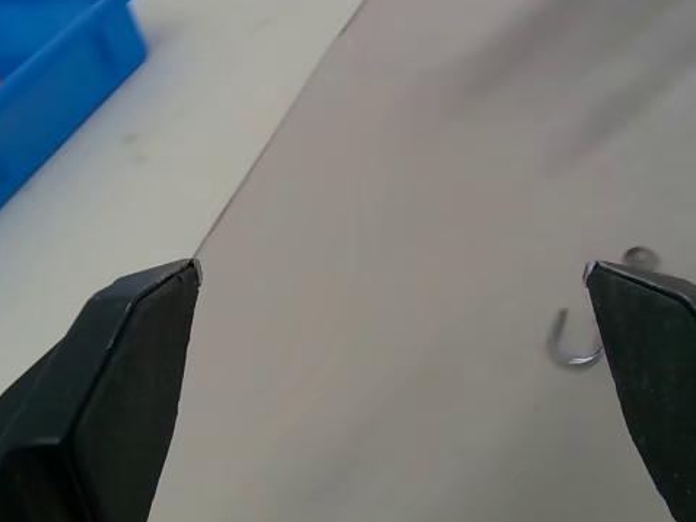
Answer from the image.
Relative to the camera, point (682, 57) sits at a depth of 30 cm.
The camera sees the silver shackle at (572, 344) at a depth of 21 cm.
In the real scene, the silver shackle at (572, 344) and point (692, 486) are separated by 14 cm, point to point.
From where the picture was taken, point (44, 360) is about 7 cm away.
Measured in 3D, the distance from point (44, 360) to point (431, 190) is 24 cm.
Looking at point (104, 515) and point (431, 190), the camera sits closer to point (104, 515).
In this photo, of point (426, 285) and point (692, 486), the more distant one is point (426, 285).
